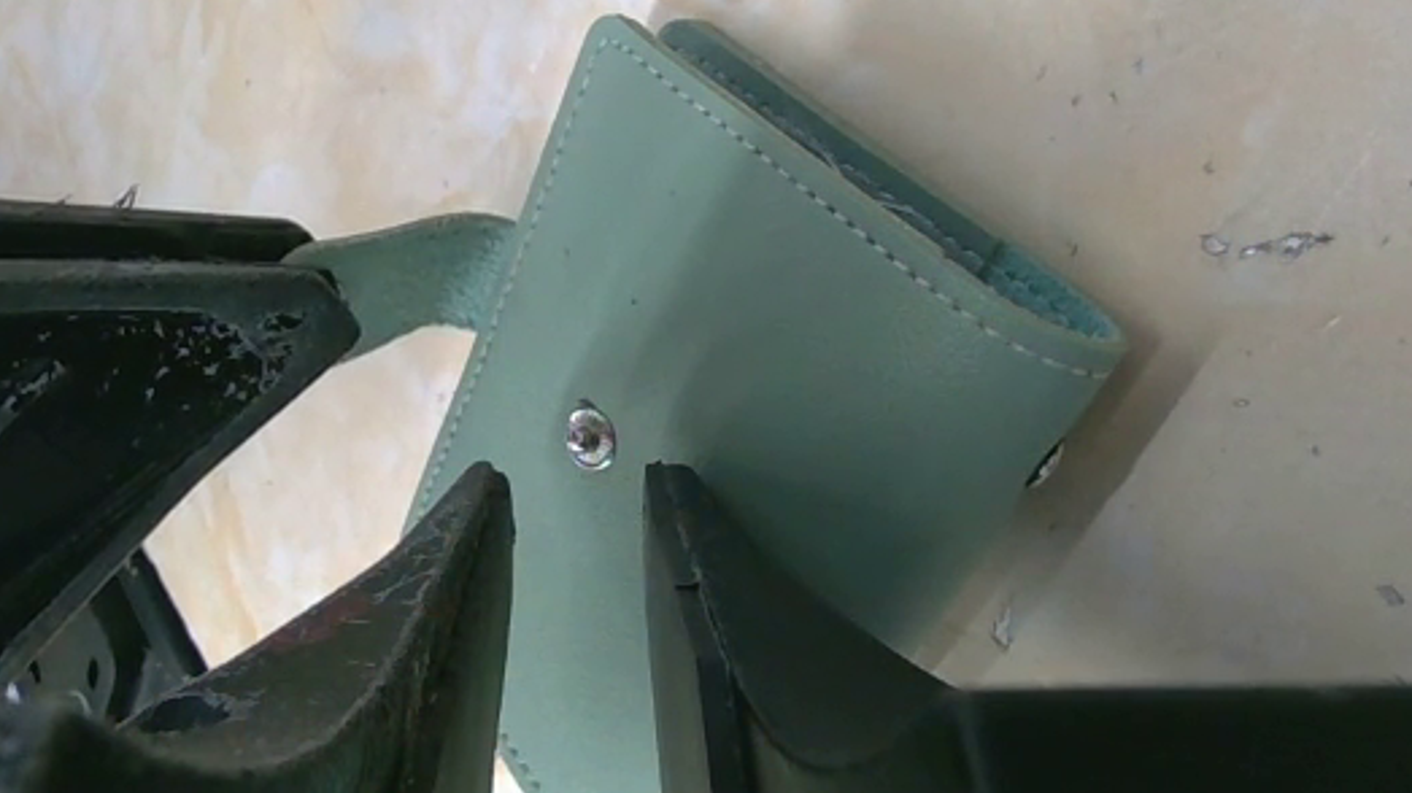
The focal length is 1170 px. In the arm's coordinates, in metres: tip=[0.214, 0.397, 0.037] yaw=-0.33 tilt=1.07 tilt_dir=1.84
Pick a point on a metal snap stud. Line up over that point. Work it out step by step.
Metal snap stud: at (589, 438)
Where the gripper would land: (628, 475)
Error right in the image ≈ -0.007 m
Error up in the image ≈ 0.004 m
Image right, in the arm's axes = (cos(yaw), sin(yaw)) = (cos(-0.33), sin(-0.33)) = (0.946, -0.324)
Image up, in the arm's axes = (-sin(yaw), cos(yaw)) = (0.324, 0.946)
Move = error right * image right + error up * image up = -0.007 * (0.946, -0.324) + 0.004 * (0.324, 0.946) = (-0.005, 0.006) m
New position = tip + move = (0.214, 0.397) + (-0.005, 0.006) = (0.209, 0.403) m
Length of the move = sqrt((-0.005)^2 + 0.006^2) = 0.008 m
Already lined up (within 0.02 m)? 0.008 < 0.02, so yes
